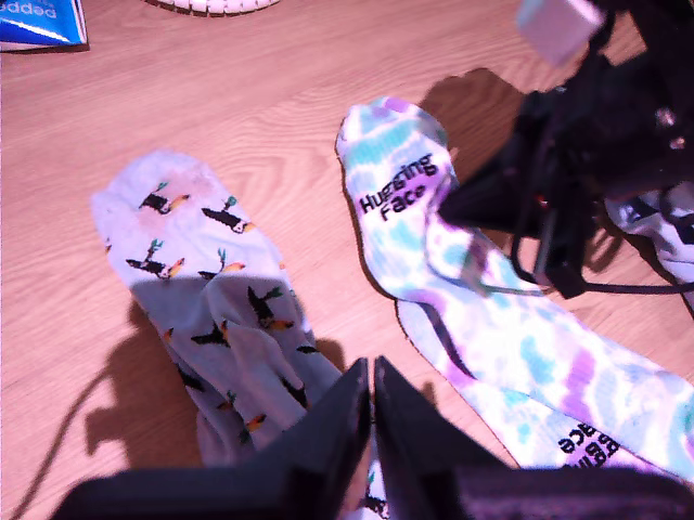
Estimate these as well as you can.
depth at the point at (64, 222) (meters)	0.295
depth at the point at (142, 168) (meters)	0.282
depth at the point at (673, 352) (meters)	0.328
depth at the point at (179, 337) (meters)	0.249
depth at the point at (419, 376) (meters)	0.296
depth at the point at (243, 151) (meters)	0.332
